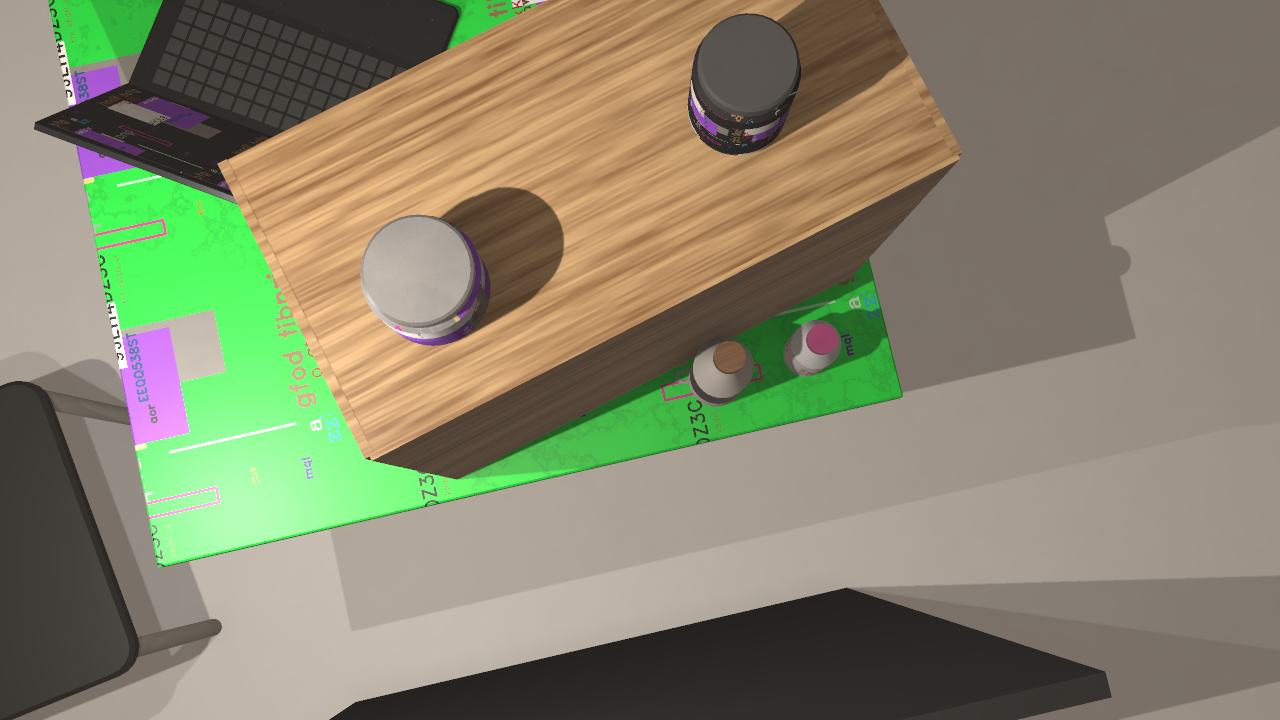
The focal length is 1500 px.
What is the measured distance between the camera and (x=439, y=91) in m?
1.114

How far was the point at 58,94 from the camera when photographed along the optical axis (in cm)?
261.9

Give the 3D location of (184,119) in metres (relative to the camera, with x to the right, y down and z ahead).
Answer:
(-0.489, -0.258, 1.613)

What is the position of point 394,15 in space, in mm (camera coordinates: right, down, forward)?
(-273, -383, 1667)

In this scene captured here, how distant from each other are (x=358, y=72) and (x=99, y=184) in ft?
1.021

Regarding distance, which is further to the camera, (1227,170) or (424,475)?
(1227,170)

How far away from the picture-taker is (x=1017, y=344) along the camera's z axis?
8.476ft

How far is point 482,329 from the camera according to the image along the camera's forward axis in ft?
3.596

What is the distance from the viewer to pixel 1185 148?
8.600 feet

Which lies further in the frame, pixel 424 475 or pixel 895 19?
pixel 895 19

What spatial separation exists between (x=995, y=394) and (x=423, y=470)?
57.93 inches

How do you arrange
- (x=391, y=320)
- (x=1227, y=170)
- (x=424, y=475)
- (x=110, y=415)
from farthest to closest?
1. (x=1227, y=170)
2. (x=110, y=415)
3. (x=424, y=475)
4. (x=391, y=320)

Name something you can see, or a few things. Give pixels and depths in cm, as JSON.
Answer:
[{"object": "jar", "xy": [425, 280], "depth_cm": 100.3}]

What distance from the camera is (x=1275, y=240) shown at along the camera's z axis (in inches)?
102.57

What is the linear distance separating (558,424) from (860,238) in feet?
1.430

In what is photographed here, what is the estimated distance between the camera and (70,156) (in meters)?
2.607

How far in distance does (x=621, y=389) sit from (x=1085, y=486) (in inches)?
50.22

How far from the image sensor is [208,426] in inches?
64.17
